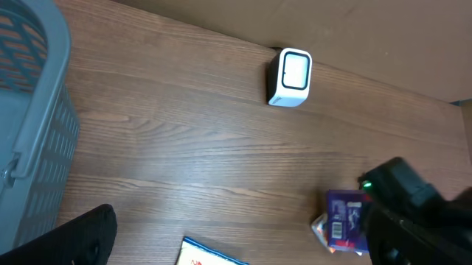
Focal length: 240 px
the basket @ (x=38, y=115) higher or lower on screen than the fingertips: Higher.
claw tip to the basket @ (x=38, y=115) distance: 20 cm.
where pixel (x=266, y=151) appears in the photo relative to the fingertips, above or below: Above.
